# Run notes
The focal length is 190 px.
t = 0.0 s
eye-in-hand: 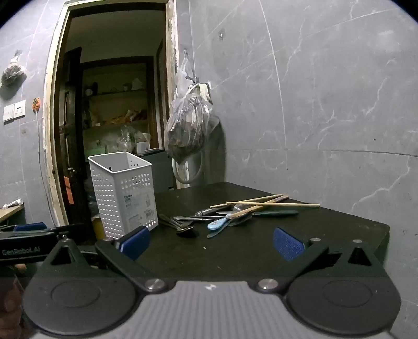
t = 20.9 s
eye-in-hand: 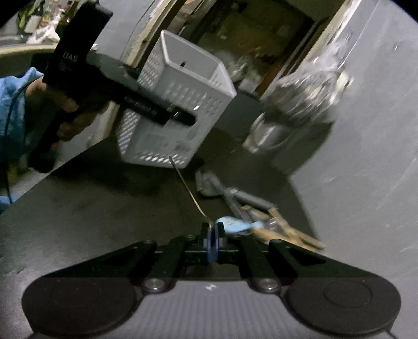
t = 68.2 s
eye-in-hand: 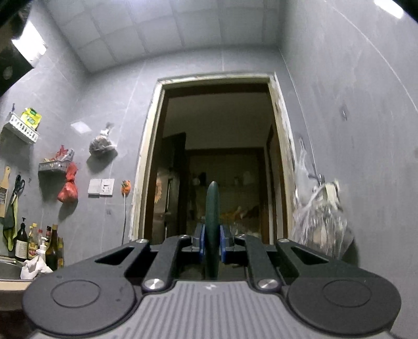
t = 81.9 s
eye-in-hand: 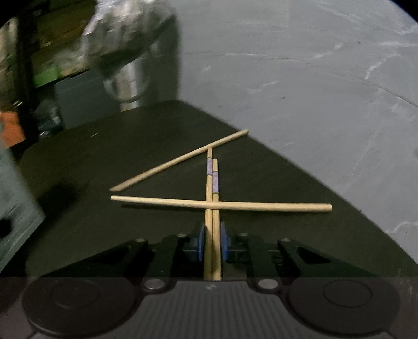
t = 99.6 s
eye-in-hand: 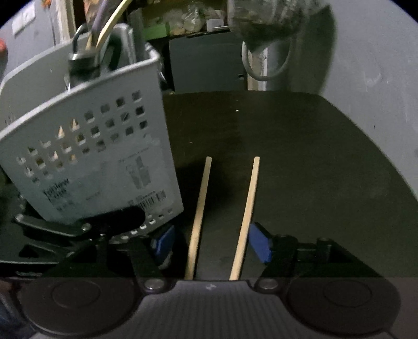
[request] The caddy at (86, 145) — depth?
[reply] ~94 millimetres.
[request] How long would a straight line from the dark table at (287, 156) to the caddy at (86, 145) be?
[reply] ~232 millimetres.
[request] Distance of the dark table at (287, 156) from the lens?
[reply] ~247 millimetres.
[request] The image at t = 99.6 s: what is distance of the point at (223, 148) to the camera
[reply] ~266 millimetres.
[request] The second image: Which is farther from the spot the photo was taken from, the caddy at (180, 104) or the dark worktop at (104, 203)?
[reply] The caddy.
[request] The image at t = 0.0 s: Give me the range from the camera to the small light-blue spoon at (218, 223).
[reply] ~381 millimetres.
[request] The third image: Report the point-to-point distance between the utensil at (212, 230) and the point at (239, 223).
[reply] ~2001 millimetres.
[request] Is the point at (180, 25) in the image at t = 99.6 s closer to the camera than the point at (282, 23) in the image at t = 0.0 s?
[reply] No.
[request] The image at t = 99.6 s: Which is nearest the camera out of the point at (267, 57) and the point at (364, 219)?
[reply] The point at (364, 219).
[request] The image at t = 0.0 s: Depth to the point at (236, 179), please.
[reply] ~791 millimetres.
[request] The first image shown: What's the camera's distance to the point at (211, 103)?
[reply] ~864 millimetres.
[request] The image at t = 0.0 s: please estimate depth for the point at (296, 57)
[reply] ~398 millimetres.
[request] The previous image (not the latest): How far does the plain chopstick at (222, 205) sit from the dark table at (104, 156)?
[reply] ~224 millimetres.
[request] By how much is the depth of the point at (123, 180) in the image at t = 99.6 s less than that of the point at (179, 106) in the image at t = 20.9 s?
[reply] 79 millimetres.
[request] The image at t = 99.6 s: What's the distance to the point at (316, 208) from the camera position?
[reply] ~185 millimetres.
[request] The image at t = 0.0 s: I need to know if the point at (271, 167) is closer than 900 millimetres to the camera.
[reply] Yes.
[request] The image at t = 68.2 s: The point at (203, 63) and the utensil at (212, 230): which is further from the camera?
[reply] The point at (203, 63).
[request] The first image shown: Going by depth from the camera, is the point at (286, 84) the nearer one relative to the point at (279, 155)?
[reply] Yes.
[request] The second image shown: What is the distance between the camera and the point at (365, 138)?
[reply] ~394 millimetres.
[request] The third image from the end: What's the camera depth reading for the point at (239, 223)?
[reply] ~2047 millimetres.
